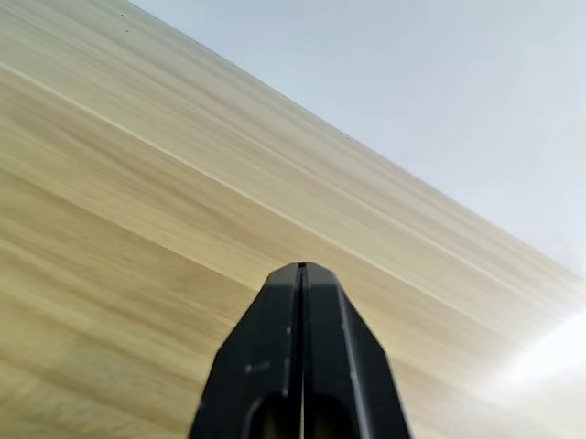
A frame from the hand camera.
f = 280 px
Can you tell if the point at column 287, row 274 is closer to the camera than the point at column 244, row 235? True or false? True.
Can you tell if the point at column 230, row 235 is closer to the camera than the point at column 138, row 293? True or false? False.
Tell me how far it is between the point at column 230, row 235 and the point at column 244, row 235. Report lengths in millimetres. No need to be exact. 9
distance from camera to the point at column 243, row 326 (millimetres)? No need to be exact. 66
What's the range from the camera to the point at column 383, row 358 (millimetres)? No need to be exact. 62
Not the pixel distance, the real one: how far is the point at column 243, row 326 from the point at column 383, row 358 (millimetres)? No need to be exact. 33
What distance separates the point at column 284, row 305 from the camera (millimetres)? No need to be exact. 70
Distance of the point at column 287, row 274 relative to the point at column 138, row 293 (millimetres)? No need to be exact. 75
